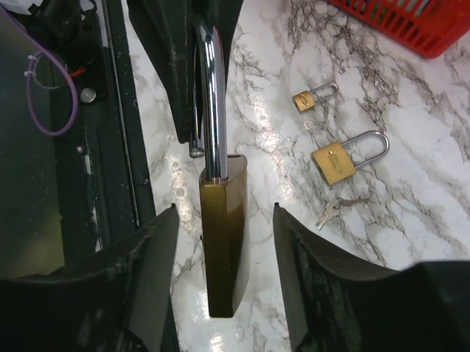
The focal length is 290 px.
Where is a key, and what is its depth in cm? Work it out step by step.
Position in the image: (333, 205)
Edges: (315, 223), (339, 203)
Size in pixels = sqrt((339 - 315)^2 + (223 - 203)^2) = 31 px
True size: about 4.8 cm
Depth = focal length * true size / size in pixels = 290 * 4.8 / 31 = 44.9 cm
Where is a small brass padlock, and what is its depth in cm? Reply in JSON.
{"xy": [305, 100], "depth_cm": 46.4}
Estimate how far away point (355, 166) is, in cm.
43.3
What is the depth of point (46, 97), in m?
0.53
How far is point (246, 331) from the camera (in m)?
0.41
